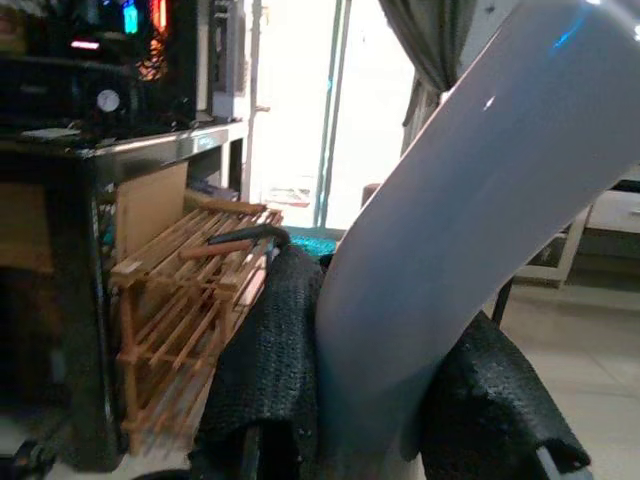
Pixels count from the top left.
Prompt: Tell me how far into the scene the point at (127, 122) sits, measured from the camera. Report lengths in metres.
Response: Looks like 1.001 metres.

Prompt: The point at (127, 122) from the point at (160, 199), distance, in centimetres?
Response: About 21.5 centimetres.

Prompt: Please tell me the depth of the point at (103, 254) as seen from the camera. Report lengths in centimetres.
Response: It's about 72.1 centimetres away.

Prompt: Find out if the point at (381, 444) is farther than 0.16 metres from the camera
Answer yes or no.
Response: no

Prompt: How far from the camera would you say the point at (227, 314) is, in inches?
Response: Estimated at 30.2 inches.

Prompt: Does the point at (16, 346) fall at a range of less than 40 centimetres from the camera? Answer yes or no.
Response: no

